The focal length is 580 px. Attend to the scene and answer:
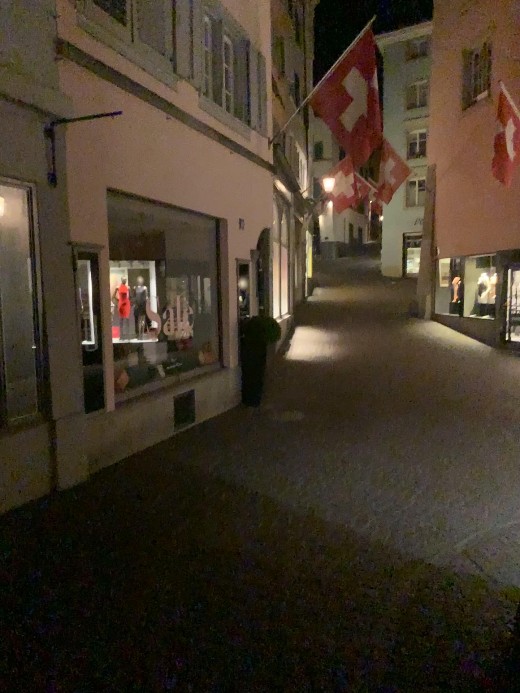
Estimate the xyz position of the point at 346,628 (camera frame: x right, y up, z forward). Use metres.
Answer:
(0.45, -1.49, 2.98)

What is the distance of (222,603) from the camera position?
314 centimetres

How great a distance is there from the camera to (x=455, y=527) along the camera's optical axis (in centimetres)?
448

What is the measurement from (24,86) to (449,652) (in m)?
4.58

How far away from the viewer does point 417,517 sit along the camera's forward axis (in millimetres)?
4637

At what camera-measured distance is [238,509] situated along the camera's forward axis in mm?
4539

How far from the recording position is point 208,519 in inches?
168

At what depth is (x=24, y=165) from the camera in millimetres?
4398

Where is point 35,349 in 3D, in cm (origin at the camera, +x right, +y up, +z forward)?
(-176, -8, 457)

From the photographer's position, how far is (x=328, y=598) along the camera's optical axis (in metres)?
3.27

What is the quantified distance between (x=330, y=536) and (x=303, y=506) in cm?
54

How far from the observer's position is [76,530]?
392 cm

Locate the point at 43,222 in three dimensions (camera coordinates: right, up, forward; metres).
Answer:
(-1.71, 0.93, 4.60)

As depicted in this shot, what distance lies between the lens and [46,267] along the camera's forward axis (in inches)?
183

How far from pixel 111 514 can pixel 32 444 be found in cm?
86
